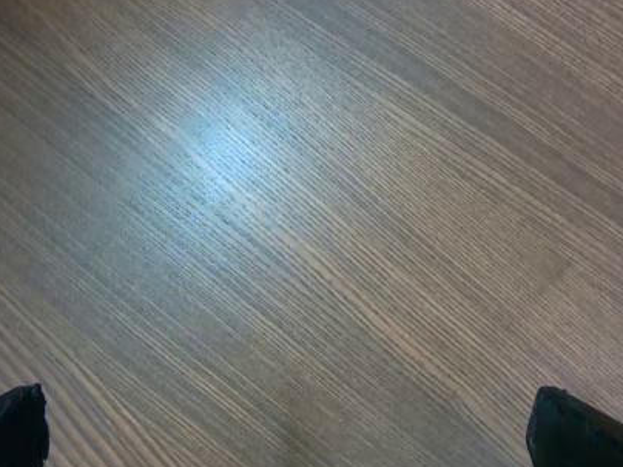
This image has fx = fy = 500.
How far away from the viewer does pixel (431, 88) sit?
11.5 in.
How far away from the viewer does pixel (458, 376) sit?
10.7 in.
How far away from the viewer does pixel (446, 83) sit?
11.5 in.
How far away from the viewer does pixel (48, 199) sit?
11.3 in.
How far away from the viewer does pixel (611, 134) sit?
11.3 in.
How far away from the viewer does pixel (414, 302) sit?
10.9 in.
